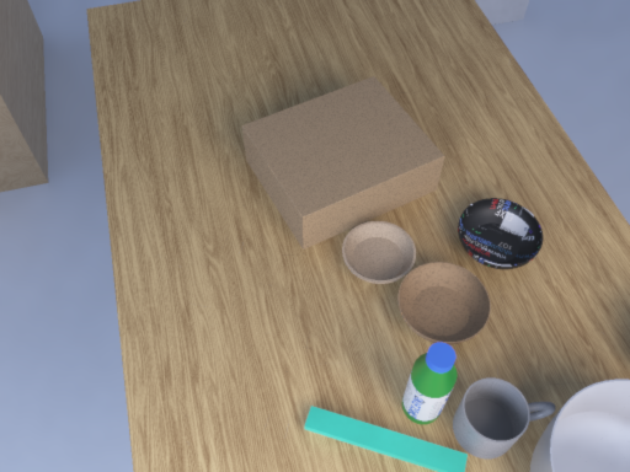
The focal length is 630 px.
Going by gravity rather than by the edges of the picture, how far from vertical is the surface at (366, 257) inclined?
90°.
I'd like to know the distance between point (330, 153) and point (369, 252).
16.0 centimetres.
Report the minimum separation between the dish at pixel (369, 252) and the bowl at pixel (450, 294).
0.6 centimetres.
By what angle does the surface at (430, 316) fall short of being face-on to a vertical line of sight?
0°.
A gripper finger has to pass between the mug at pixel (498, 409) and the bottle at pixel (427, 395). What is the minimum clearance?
1.6 centimetres.
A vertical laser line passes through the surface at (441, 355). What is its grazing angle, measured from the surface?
90°.
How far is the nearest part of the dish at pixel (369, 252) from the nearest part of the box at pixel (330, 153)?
1.4 centimetres.
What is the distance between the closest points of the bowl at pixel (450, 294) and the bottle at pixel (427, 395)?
5.1 centimetres.
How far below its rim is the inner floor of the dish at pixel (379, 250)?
2.0 centimetres.
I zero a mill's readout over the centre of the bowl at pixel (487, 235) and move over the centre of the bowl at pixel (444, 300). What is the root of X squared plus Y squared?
15.0 centimetres.
